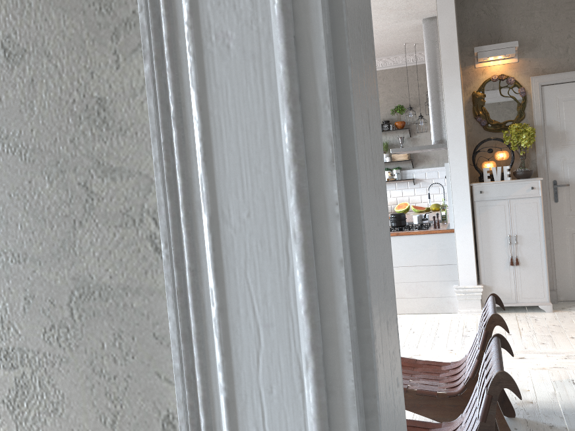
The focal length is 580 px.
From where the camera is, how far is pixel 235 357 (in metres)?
0.60

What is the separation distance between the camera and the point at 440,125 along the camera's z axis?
7.02m

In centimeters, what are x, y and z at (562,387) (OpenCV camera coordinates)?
(175, 109, 370)

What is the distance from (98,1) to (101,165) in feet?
0.59

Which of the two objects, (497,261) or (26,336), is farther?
(497,261)

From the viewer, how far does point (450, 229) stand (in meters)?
5.81

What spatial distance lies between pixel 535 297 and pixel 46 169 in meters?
5.67

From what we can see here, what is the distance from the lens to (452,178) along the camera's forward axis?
18.8ft

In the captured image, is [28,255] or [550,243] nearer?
[28,255]

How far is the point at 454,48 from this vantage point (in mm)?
5626

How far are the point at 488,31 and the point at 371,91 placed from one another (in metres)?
5.88

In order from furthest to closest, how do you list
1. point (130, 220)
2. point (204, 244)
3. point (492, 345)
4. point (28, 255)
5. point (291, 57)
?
point (492, 345)
point (28, 255)
point (130, 220)
point (204, 244)
point (291, 57)

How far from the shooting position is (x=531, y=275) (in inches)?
221

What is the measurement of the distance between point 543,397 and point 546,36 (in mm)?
3790

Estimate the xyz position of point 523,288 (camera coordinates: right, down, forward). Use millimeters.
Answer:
(2286, 713, 5642)

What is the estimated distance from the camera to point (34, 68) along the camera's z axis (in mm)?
681

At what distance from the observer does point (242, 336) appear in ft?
1.96

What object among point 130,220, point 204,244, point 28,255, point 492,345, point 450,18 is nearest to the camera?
point 204,244

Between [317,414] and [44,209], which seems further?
[44,209]

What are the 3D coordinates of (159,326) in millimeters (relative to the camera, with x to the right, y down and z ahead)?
(-143, 123, 654)

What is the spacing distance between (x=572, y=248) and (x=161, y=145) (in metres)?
6.04

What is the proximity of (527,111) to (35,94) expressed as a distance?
595cm

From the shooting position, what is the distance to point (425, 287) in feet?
19.5
